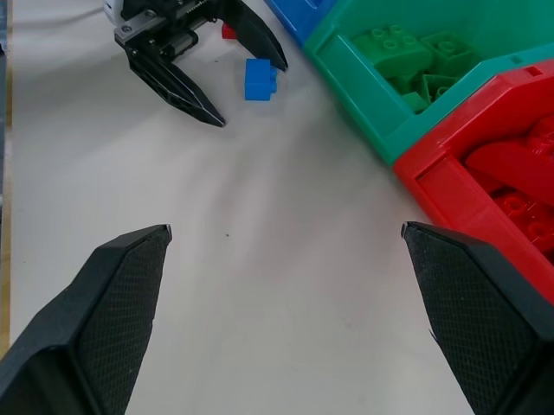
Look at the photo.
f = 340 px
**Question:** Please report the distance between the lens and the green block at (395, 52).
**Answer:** 22.4 centimetres

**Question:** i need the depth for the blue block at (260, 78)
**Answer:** 25.4 centimetres

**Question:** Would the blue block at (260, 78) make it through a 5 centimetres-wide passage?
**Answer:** yes

